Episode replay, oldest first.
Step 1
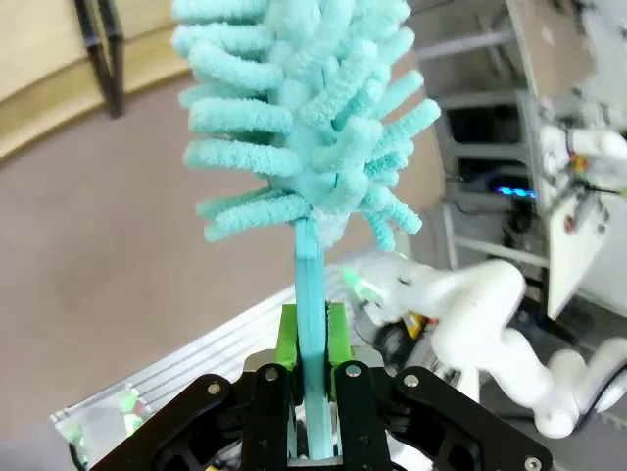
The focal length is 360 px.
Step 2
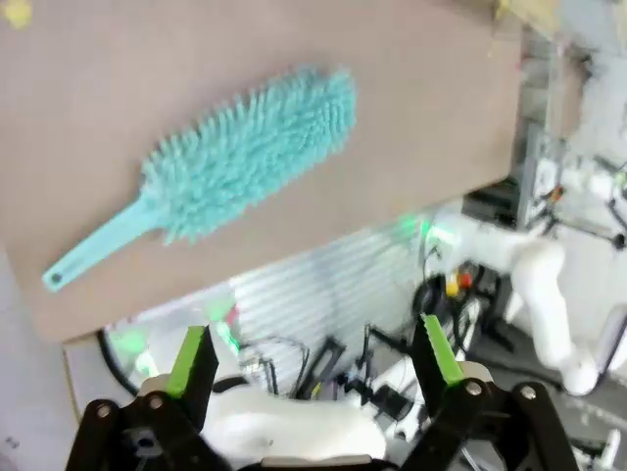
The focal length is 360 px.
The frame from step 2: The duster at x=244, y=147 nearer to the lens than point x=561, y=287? Yes
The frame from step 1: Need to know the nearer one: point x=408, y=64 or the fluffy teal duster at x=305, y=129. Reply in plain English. It looks like the fluffy teal duster at x=305, y=129 is nearer.
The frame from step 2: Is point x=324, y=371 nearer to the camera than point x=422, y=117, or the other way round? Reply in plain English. Should be point x=422, y=117.
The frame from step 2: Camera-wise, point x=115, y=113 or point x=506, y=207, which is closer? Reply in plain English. It's point x=115, y=113.
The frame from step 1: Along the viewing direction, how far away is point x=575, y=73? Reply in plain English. I'd say 56.0 in.
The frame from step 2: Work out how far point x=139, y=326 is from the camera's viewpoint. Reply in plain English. I'd say 21.0 in.
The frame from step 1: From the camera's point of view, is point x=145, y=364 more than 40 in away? No
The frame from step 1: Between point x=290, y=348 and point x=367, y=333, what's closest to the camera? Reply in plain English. Looks like point x=290, y=348.
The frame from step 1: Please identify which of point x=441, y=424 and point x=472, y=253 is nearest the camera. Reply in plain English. That would be point x=441, y=424.
